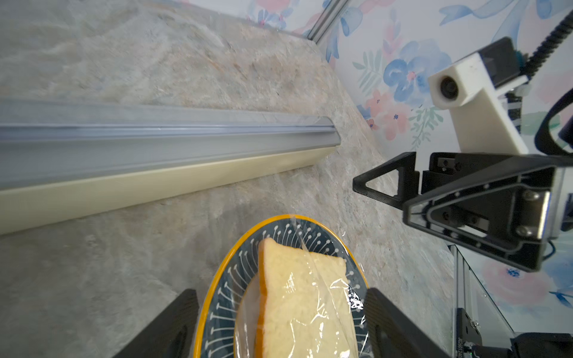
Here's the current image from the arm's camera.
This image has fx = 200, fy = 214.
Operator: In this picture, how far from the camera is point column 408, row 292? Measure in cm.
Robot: Roughly 35.6 centimeters
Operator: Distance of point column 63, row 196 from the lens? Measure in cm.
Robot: Roughly 11.3 centimeters
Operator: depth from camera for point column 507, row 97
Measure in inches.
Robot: Roughly 6.7 inches
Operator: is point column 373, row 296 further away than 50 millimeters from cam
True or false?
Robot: True
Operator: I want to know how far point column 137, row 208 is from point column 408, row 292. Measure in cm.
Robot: Roughly 42.6 centimeters
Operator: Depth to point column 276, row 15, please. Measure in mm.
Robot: Roughly 486 millimeters
